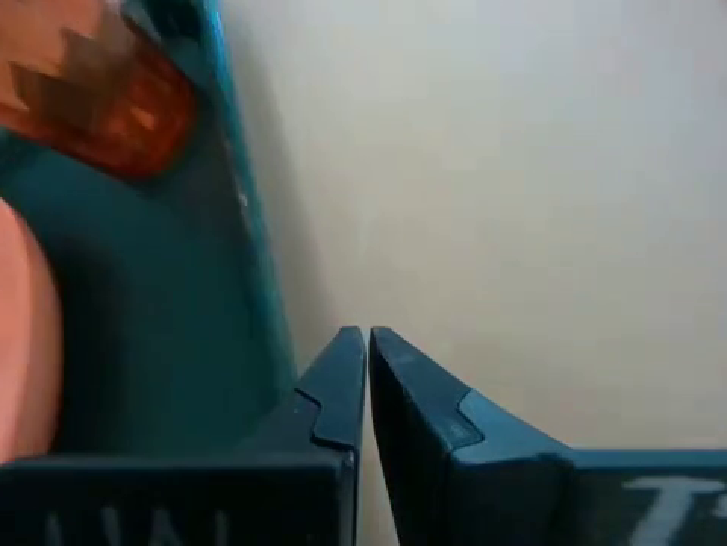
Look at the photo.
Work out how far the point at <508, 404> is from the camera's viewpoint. 5.5in
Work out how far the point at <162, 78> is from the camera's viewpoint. 8.2in
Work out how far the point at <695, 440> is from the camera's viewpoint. 4.8in
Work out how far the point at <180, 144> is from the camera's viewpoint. 8.9in
